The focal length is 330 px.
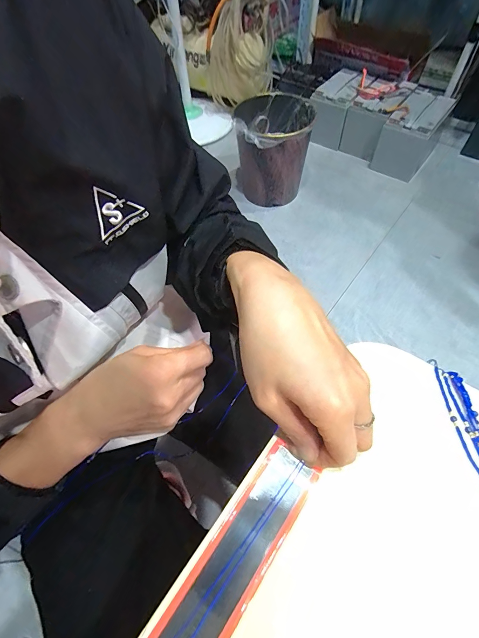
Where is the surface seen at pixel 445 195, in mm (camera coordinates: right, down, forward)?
(684, -409, 1078)

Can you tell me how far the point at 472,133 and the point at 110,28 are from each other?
1.47 metres

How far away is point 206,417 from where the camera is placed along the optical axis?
501 millimetres

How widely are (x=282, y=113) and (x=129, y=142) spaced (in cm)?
98.7

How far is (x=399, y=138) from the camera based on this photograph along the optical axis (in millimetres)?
1056

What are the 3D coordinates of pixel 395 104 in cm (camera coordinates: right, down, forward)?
(51.5, -71.1, 107.6)

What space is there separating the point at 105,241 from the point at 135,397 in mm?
117

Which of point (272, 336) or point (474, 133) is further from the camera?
point (474, 133)

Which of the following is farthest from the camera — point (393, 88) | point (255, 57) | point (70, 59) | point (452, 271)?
point (255, 57)

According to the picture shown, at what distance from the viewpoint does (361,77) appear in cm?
119.6

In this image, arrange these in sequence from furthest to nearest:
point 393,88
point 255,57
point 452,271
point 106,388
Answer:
point 255,57 > point 393,88 > point 452,271 > point 106,388

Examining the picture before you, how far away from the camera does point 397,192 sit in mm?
1126

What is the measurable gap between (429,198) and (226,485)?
108.4 centimetres

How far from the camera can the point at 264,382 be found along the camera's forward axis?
0.18 m

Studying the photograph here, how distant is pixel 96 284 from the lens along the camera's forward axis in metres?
0.25

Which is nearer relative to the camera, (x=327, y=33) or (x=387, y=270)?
(x=387, y=270)

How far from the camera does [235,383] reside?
18.48 inches

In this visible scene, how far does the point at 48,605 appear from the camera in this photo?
281 mm

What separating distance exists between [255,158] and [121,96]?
2.801 ft

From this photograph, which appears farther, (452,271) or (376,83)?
(376,83)

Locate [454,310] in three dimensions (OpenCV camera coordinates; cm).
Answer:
(60.2, -2.5, 91.1)

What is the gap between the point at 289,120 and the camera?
3.323ft

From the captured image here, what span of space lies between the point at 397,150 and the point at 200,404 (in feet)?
3.60
